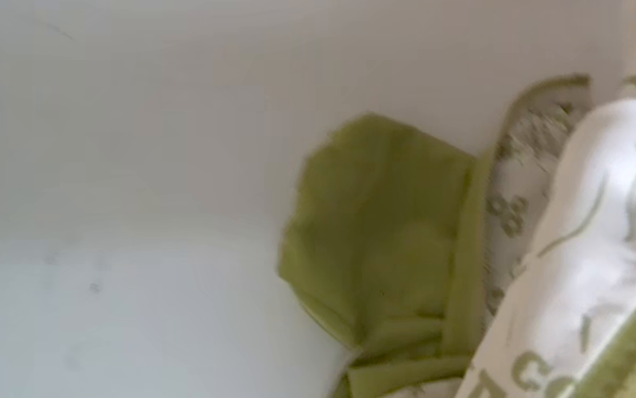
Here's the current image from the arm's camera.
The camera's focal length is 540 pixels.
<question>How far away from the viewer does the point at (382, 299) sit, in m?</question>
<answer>Approximately 0.368 m.</answer>
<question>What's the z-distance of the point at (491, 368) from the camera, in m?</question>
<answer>Its depth is about 0.094 m.</answer>
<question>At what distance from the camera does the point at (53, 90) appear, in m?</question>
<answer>The camera is 0.432 m from the point at (53, 90).</answer>
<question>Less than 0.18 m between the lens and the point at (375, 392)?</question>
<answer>no</answer>
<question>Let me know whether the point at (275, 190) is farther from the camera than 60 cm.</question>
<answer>no</answer>
